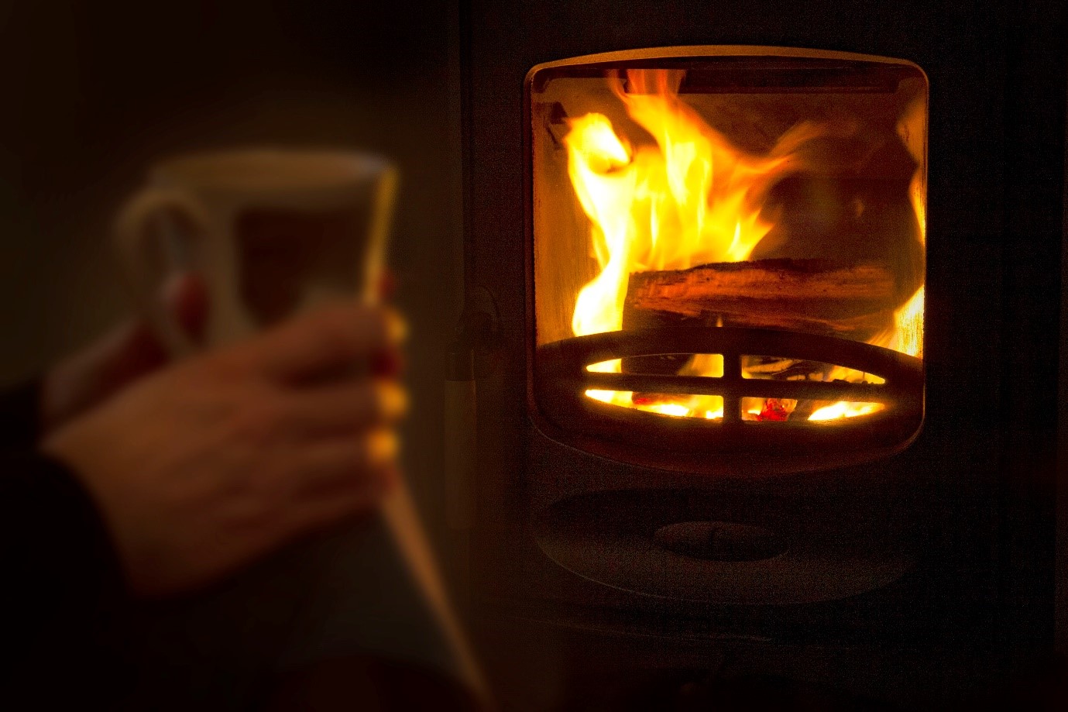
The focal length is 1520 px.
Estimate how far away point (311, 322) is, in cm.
73.7
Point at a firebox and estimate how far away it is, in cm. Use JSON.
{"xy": [727, 256], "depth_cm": 112.6}
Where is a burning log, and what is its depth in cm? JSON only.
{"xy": [766, 297], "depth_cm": 110.8}
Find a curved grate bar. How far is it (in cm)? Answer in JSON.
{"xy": [733, 382], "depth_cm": 109.5}
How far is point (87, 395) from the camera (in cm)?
71.4
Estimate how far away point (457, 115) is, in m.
1.112
